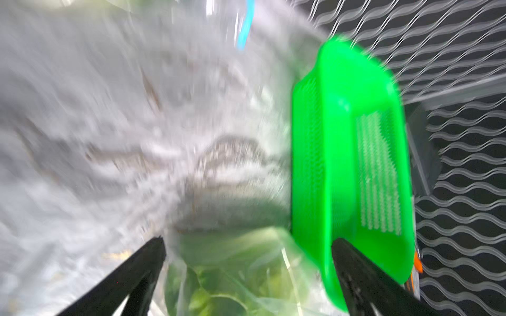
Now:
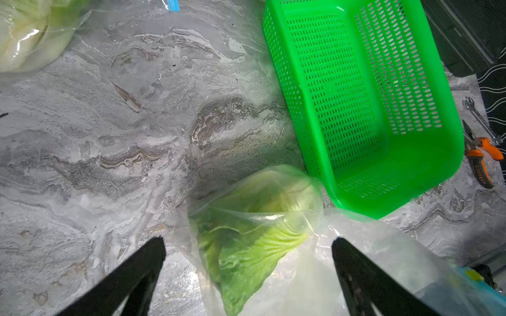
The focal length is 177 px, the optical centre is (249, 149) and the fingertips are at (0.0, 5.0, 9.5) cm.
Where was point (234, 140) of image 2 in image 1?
[238, 182]
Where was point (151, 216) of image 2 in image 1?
[119, 238]
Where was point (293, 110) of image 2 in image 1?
[299, 175]
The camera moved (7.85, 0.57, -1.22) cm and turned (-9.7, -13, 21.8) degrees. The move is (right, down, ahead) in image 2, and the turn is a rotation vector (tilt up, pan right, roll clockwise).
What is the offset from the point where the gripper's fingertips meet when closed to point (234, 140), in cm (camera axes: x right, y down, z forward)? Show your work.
Same point in image 1: (238, 182)
Lens distortion: small
Without the rotation = (238, 182) rotated by (9.7, 13, -21.8) degrees = (285, 147)
Parallax in x = 285 - 234 = 51 px
Pixels from centre = 285 - 249 = 36 px
Depth = (focal length * move right - pixels from centre * move ahead) / parallax = (177 * 7.85 - 36 * (-1.22)) / 51 = (1389.45 - (-43.92)) / 51 = 1433.37 / 51 = 28.1 cm
Right of the camera = (x - centre x) * depth / focal length = (234 - 249) * 28.1 / 177 = -2.4 cm
Down from the camera = (y - centre y) * depth / focal length = (140 - 149) * 28.1 / 177 = -1.4 cm
From the fingertips = (right, down, depth) - fingertips = (-2.4, -1.4, 28.1) - (0.0, 5.0, 9.5) = (-2.4, -6.4, 18.6) cm
If I closed now, would that point be between the fingertips? no
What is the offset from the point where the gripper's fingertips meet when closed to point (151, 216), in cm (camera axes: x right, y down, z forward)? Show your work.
Same point in image 1: (119, 238)
Lens distortion: small
Without the rotation = (119, 238) rotated by (9.7, 13, -21.8) degrees = (207, 224)
Parallax in x = 207 - 151 = 56 px
Pixels from centre = 207 - 249 = -42 px
Depth = (focal length * move right - pixels from centre * move ahead) / parallax = (177 * 7.85 - (-42) * (-1.22)) / 56 = (1389.45 - 51.24) / 56 = 1338.21 / 56 = 23.9 cm
Right of the camera ~ -13.2 cm
Down from the camera ~ 8.5 cm
From the fingertips = (right, down, depth) - fingertips = (-13.2, 8.5, 23.9) - (0.0, 5.0, 9.5) = (-13.2, 3.5, 14.4) cm
If I closed now, would that point be between the fingertips? no
